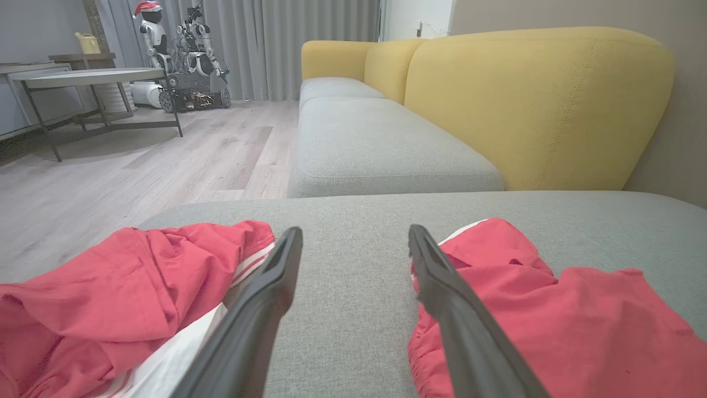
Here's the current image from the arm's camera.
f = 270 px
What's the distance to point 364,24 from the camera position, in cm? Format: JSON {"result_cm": 324.6}
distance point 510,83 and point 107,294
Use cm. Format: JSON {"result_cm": 91.9}
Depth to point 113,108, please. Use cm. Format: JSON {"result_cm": 240.2}
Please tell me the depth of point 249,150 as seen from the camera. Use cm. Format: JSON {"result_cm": 175.6}
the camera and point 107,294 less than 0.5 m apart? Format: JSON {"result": true}
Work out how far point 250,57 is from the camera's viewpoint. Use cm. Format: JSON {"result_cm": 322.4}
